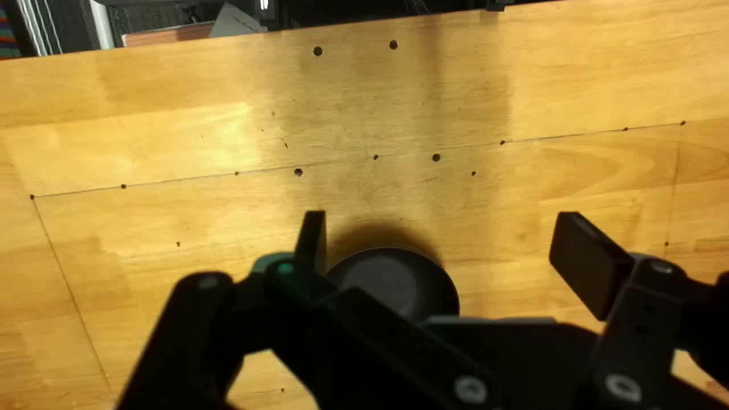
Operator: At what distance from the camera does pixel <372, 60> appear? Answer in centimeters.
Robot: 44.9
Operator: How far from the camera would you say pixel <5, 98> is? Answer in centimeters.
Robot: 44.5
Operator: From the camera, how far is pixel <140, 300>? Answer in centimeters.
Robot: 50.9
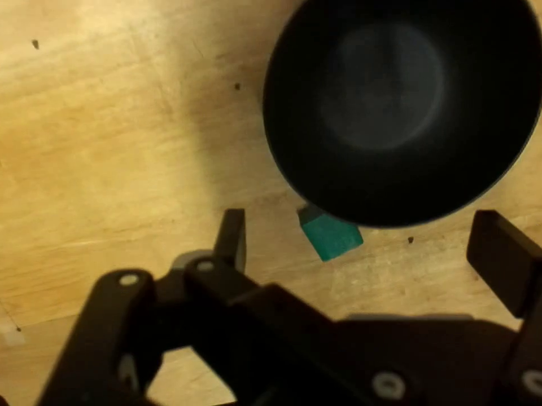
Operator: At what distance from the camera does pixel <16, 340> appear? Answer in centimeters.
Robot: 39.8
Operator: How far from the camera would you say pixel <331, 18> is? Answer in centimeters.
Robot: 28.5
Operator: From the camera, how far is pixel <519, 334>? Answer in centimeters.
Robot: 8.0
